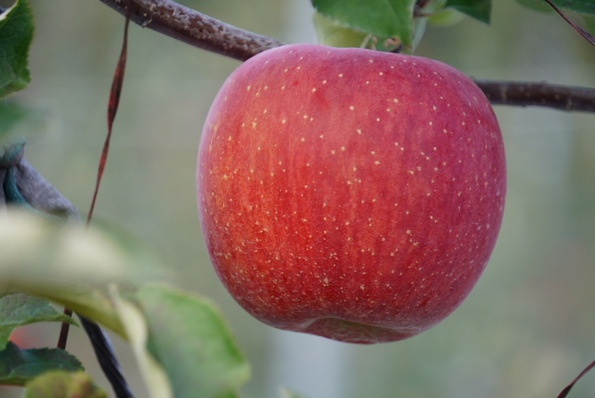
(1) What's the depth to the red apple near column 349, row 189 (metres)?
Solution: It's about 0.218m away.
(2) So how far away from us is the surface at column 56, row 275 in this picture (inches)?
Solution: I'd estimate 6.0in.
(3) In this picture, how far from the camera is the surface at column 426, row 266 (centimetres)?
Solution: 22.7cm.
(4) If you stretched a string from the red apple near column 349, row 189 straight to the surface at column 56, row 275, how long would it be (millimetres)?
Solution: ~89mm
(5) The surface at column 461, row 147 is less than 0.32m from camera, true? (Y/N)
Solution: Y
